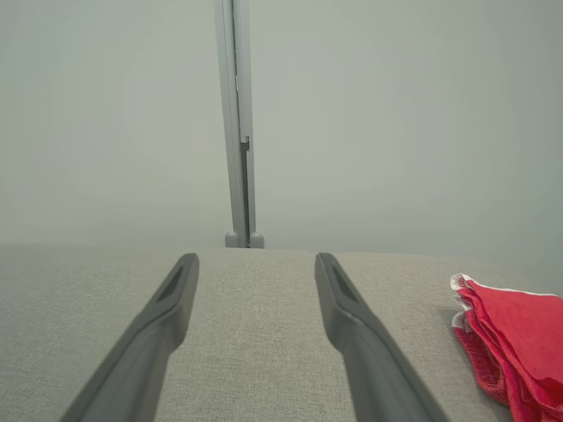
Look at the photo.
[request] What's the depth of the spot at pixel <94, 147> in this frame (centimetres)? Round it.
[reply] Somewhere near 74 centimetres.
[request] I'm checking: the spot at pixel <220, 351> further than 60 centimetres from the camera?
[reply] nope
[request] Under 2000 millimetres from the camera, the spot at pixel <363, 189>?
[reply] yep
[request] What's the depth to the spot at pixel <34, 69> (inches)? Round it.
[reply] Its depth is about 26 inches.
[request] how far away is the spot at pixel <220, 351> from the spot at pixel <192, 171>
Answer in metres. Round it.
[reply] Somewhere around 0.57 metres.
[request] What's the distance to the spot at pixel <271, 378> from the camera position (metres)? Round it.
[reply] 0.25 metres from the camera.
